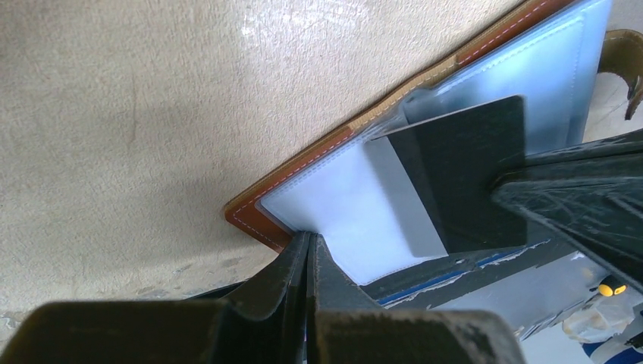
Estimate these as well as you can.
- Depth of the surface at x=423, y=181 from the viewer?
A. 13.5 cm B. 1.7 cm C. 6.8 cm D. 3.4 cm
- A
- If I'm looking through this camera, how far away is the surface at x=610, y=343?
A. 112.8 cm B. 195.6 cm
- A
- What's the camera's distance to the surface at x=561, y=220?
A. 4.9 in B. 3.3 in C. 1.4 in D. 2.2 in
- A
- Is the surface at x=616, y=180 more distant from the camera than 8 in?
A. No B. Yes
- A
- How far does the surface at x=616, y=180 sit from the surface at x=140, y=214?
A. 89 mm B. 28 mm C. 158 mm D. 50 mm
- C
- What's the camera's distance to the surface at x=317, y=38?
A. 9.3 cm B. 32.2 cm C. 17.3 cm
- A
